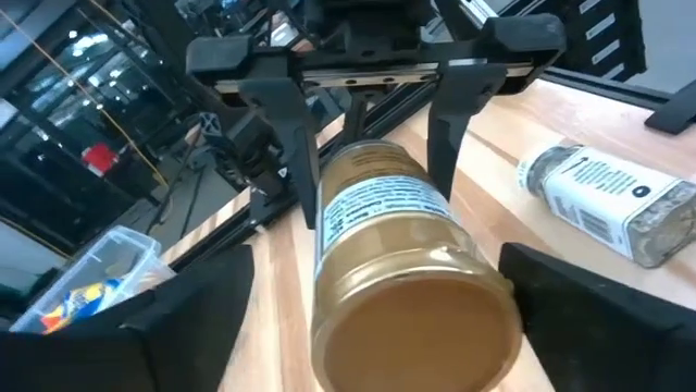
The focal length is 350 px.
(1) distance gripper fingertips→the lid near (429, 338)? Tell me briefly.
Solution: Measured from the fingertips, the lid near (429, 338) is 2.7cm away.
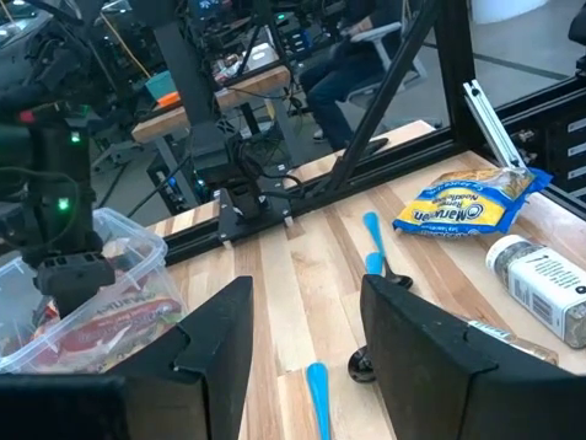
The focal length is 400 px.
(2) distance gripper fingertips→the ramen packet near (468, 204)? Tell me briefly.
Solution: Measured from the fingertips, the ramen packet near (468, 204) is 40.1cm away.
